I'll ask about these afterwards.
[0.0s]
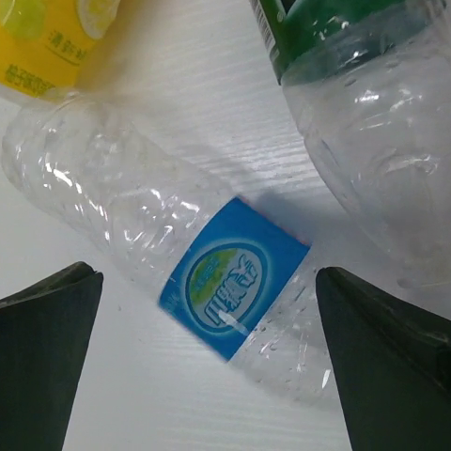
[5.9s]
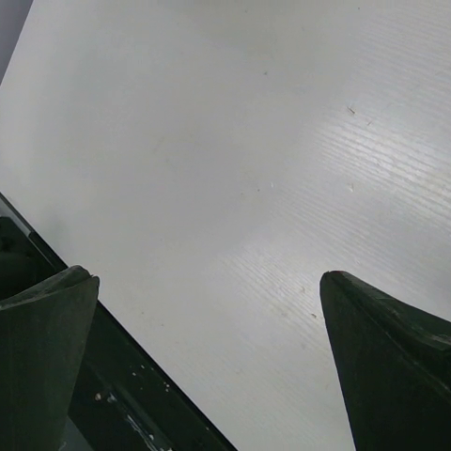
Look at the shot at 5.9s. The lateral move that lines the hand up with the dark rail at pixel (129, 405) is 8.7 centimetres to the left.
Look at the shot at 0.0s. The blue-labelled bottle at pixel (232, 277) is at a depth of 15.3 centimetres.
